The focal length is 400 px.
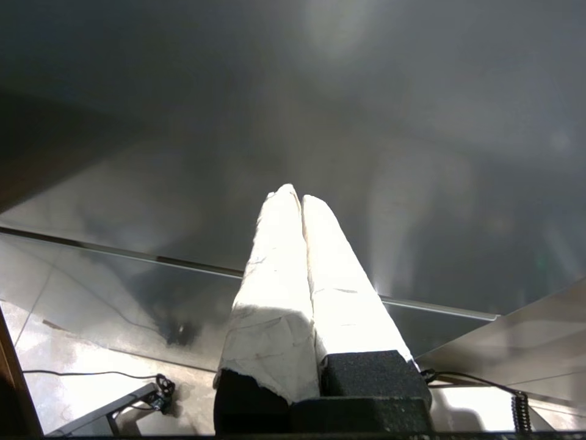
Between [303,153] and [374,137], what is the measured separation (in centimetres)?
3.2

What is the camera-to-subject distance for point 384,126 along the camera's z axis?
0.536 ft

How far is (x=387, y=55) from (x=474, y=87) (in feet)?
0.111

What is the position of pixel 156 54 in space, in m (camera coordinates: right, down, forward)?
(-0.051, -0.062, 0.145)

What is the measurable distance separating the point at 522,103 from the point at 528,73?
0.013 meters

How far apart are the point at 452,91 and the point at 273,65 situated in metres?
0.065

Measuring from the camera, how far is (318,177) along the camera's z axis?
0.194 meters

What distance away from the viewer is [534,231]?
211mm

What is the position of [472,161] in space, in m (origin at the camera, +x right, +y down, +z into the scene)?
(0.076, -0.025, 0.175)

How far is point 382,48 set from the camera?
135mm

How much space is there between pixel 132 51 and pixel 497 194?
0.555 ft

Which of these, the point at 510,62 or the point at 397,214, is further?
the point at 397,214

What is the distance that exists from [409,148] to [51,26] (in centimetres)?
14.8

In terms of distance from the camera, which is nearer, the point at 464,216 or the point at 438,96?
the point at 438,96

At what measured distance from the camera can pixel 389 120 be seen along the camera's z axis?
0.161 m

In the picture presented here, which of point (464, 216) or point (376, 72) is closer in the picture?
point (376, 72)

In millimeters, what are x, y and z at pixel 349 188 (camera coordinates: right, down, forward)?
(27, -15, 198)

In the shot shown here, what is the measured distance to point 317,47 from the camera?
0.451 ft

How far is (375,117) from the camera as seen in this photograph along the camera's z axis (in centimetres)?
16.0

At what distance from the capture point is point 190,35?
0.138 m

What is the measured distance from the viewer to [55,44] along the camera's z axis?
14.7 centimetres
